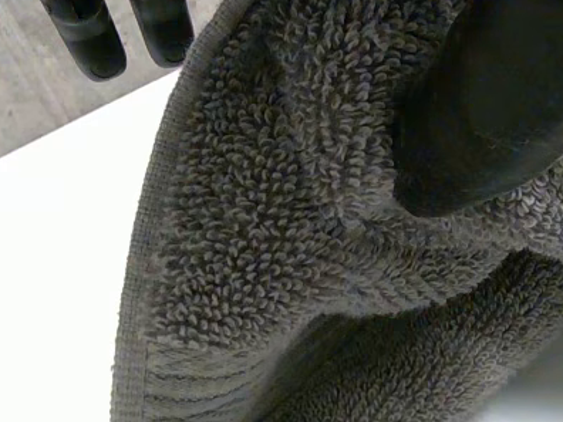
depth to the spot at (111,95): 0.724m.
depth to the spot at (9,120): 0.666m.
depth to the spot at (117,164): 0.564m.
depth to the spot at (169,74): 0.756m.
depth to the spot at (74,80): 0.696m.
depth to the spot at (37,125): 0.683m.
